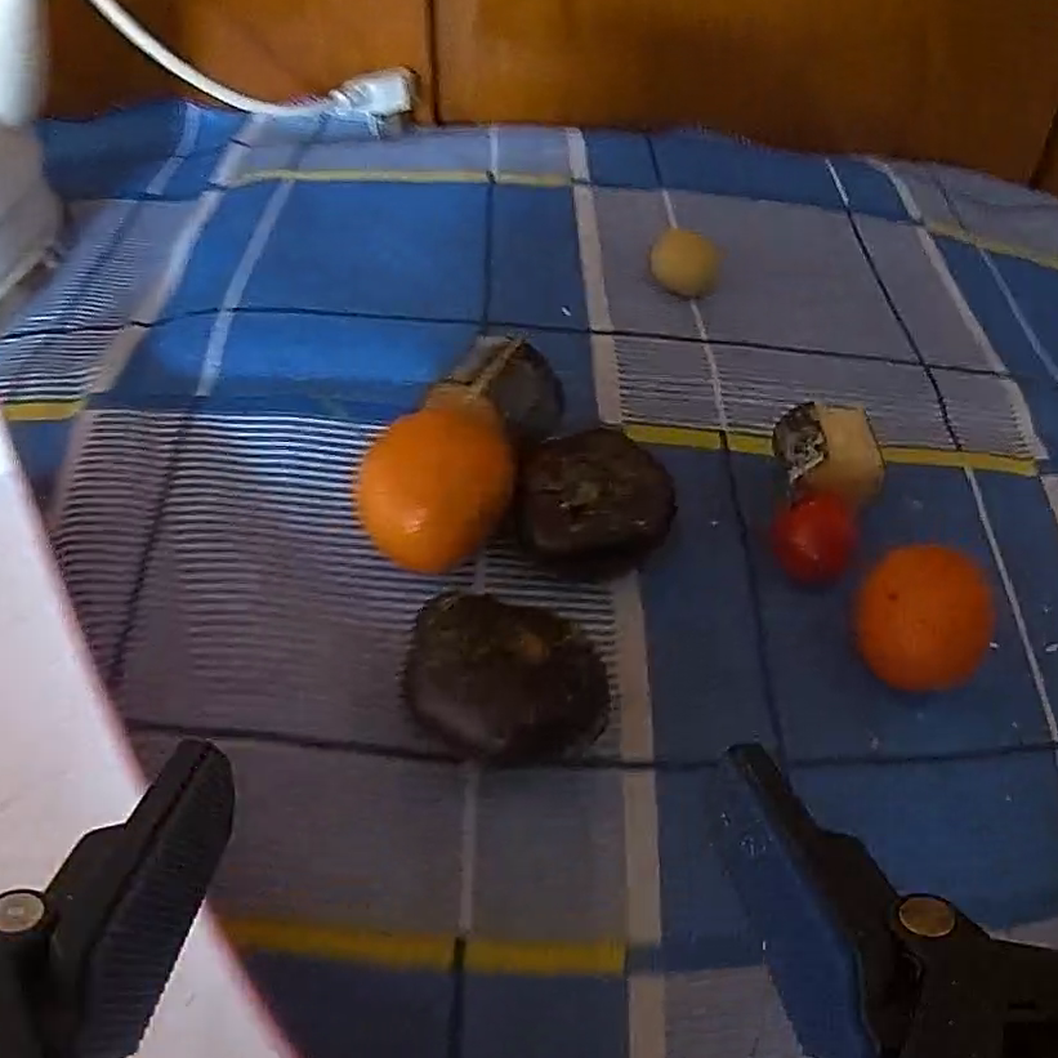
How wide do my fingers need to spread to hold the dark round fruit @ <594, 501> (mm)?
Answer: 43
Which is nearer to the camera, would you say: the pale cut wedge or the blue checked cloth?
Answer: pale cut wedge
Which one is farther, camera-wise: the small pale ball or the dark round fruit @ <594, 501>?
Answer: small pale ball
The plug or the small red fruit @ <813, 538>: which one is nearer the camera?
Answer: small red fruit
